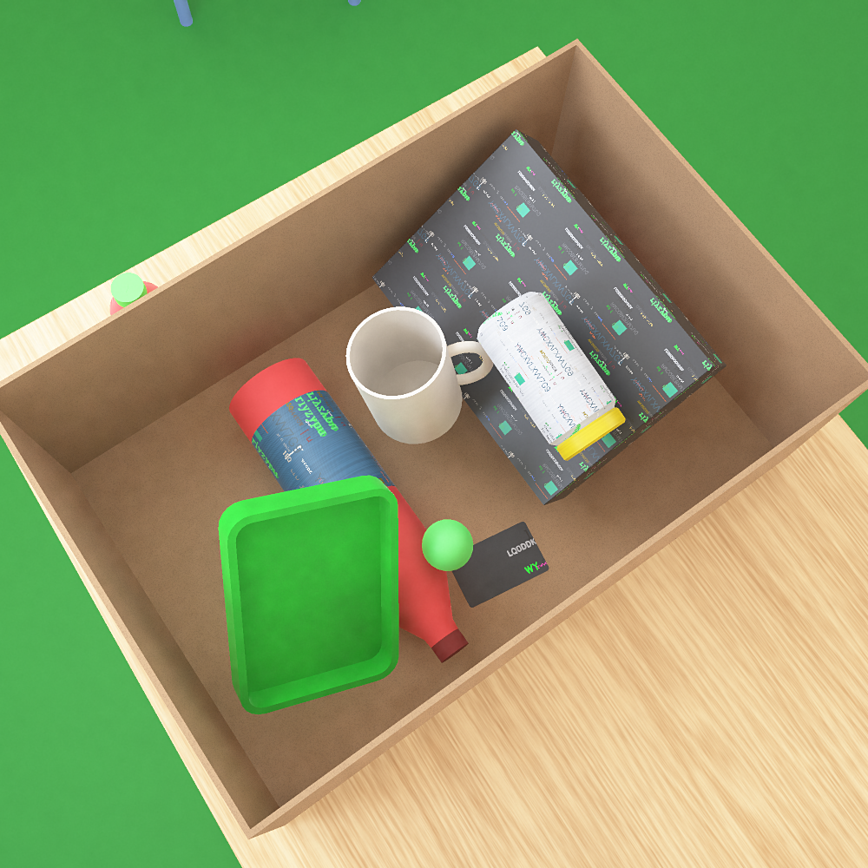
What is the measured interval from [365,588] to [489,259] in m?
0.32

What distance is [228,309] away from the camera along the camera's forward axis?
3.085 ft

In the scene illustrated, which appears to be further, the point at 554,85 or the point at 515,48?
the point at 515,48

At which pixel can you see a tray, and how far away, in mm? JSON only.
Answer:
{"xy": [311, 591], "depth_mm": 871}

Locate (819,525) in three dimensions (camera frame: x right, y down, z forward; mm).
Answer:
(381, 91, 1022)

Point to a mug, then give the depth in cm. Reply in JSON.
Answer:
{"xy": [405, 365], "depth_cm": 98.8}

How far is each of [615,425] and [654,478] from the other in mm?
204

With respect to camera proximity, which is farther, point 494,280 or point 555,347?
point 494,280

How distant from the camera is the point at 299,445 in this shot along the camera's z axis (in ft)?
3.09

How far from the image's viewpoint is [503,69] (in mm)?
1184

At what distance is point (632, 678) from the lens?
972mm

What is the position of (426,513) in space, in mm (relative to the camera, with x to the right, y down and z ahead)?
(-7, 78, 1015)

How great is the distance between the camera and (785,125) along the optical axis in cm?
227.0

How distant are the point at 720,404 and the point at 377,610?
0.42 metres

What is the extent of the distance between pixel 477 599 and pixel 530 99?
473mm

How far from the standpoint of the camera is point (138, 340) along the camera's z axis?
88.8 cm

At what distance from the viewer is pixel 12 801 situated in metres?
1.80

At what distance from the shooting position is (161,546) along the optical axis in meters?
1.00

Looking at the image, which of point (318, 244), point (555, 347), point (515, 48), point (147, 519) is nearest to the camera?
point (555, 347)
